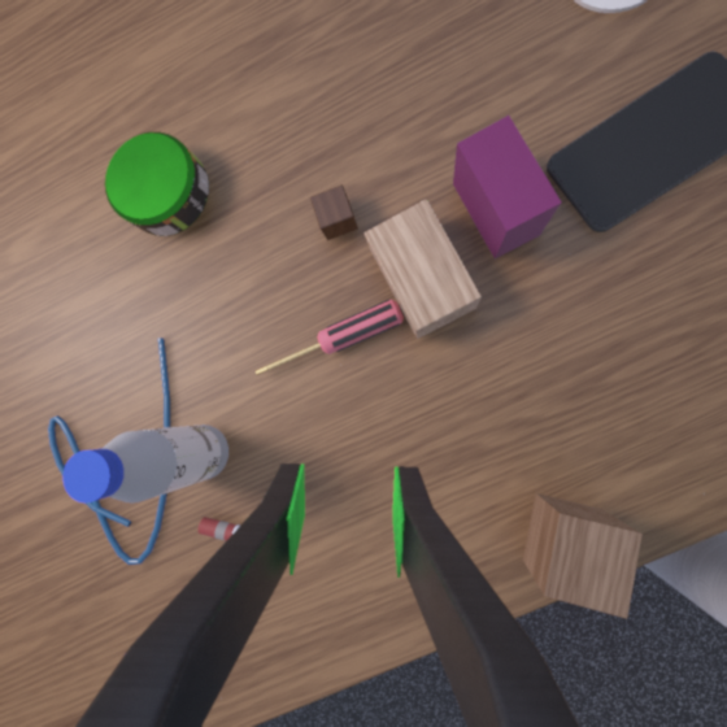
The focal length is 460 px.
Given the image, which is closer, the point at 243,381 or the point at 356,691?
the point at 243,381

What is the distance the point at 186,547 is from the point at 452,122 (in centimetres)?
43.6

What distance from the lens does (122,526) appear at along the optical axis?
1.345ft

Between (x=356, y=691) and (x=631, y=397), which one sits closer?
(x=631, y=397)

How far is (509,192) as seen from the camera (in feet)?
1.062

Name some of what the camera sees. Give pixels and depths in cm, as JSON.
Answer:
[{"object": "screwdriver", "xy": [351, 331], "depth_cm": 37.4}, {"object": "cube", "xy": [334, 212], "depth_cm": 37.6}, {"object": "block", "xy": [422, 269], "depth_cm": 34.8}, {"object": "bottle", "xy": [147, 464], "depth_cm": 29.5}, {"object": "battery", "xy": [216, 529], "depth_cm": 38.3}]

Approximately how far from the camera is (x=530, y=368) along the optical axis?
1.218 feet

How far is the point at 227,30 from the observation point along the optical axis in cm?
43.9

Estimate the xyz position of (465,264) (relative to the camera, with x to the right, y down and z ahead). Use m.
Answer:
(0.086, -0.084, 0.386)

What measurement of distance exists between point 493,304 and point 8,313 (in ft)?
1.503

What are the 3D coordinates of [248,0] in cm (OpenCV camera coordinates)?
(-11.0, -34.7, 43.8)

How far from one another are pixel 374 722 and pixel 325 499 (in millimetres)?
863

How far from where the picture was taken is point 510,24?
0.399 m

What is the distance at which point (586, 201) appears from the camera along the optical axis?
1.209 feet

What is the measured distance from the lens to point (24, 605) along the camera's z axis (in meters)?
0.417

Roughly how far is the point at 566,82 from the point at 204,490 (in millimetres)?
467

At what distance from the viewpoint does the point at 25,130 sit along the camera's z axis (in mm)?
462

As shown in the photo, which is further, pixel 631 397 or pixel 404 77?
pixel 404 77
